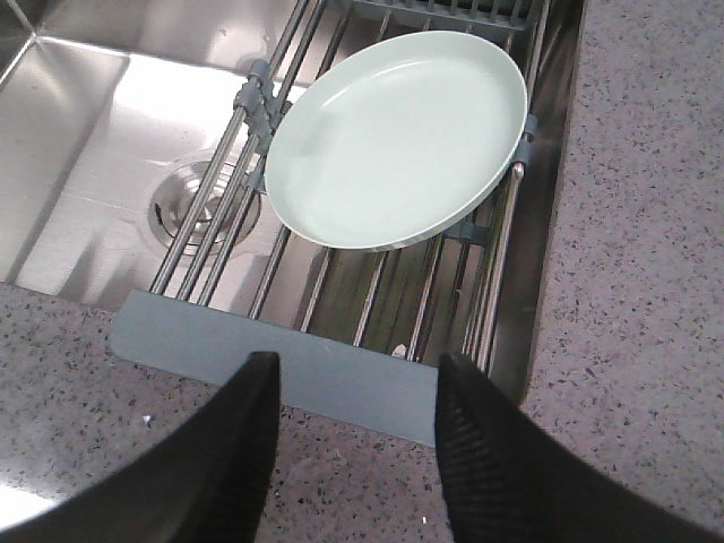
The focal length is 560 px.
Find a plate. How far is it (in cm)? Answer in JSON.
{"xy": [396, 136], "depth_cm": 38.5}
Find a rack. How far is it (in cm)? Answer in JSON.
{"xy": [330, 378], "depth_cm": 24.7}
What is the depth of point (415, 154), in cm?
36.9
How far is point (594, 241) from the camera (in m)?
0.284
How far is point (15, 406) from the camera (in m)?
0.264
